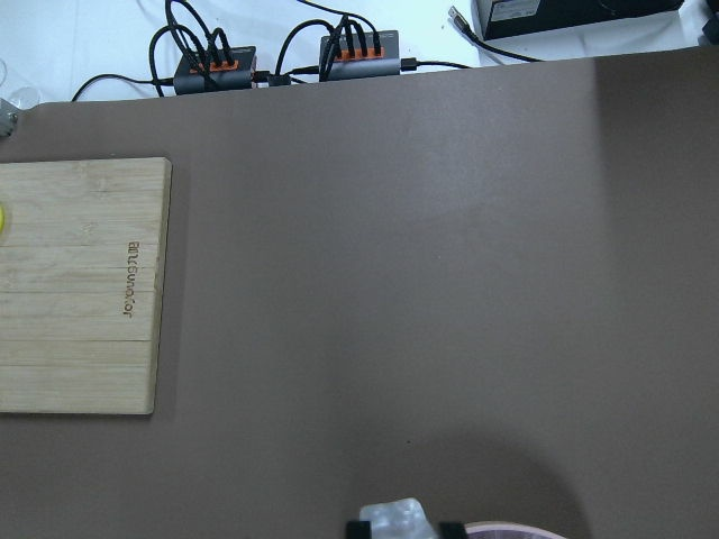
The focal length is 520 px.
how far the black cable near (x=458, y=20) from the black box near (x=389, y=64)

11.1 cm or so.

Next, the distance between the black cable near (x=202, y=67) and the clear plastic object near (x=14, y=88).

Straight line: 27.3 cm.

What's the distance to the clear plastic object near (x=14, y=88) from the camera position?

Depth: 67.5 cm.

